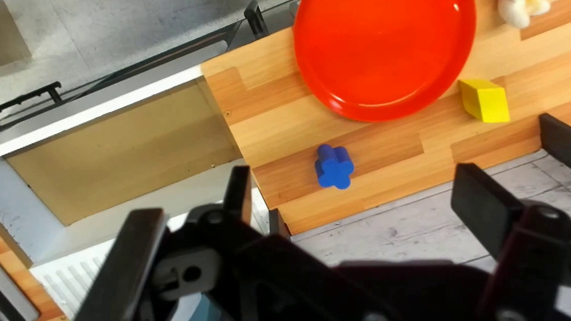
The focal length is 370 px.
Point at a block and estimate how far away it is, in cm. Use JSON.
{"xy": [484, 95], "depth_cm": 36.3}
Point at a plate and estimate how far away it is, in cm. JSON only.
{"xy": [384, 27], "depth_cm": 37.7}
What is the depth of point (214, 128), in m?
0.528
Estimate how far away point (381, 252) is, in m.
0.402
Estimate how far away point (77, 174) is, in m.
0.556
